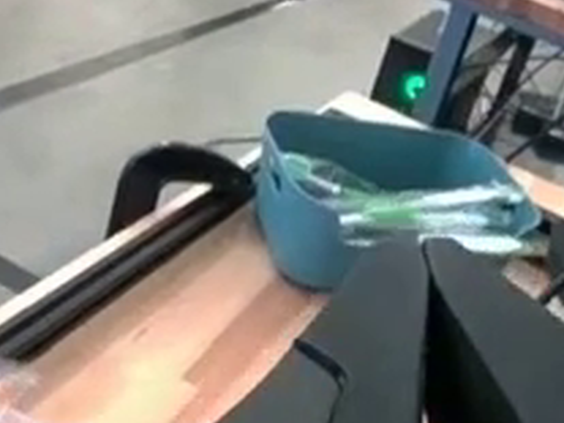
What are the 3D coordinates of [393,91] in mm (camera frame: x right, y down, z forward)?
(302, -323, 2335)

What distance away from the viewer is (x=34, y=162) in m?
2.366

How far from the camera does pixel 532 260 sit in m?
0.764

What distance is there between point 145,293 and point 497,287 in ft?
1.702

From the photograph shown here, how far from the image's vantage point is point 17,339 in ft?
1.678

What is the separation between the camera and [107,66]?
2.984 metres

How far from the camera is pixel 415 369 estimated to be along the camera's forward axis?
71 mm

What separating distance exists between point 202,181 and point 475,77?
1.743 m

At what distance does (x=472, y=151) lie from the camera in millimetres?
739

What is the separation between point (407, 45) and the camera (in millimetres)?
2327

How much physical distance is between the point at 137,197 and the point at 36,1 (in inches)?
112.08

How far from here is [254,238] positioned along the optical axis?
682 millimetres

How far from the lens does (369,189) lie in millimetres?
718

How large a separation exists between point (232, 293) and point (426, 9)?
4.108 metres

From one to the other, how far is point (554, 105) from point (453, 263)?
9.618ft

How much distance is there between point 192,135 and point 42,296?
7.171 feet

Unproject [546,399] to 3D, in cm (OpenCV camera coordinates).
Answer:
(2.0, 1.4, 6.6)

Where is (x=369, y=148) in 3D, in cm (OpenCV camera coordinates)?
(7.4, -5.3, 73.2)
